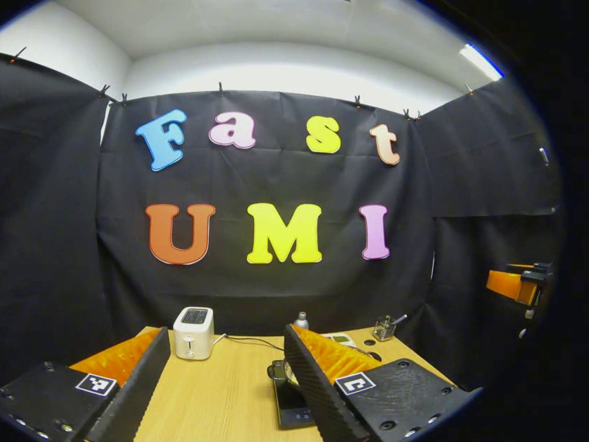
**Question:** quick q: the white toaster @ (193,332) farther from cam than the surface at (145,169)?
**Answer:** nope

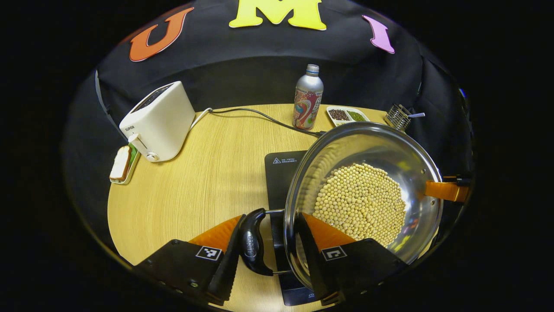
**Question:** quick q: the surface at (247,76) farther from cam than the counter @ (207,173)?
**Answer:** yep

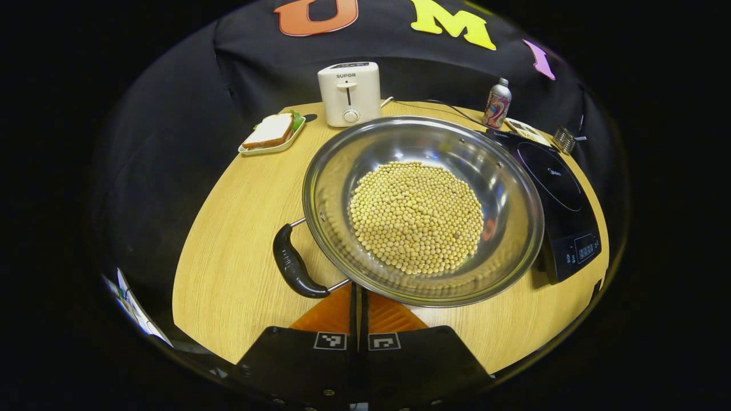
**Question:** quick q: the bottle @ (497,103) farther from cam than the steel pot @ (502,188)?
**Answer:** yep

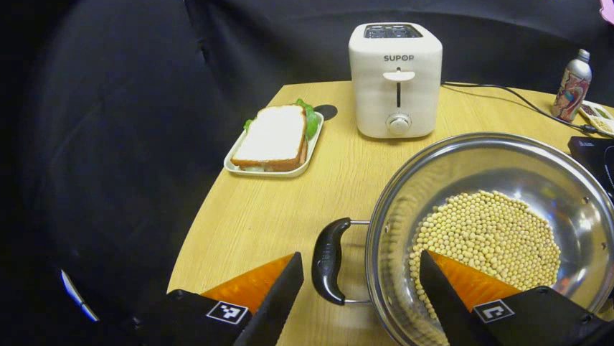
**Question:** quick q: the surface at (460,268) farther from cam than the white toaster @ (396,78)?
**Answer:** nope

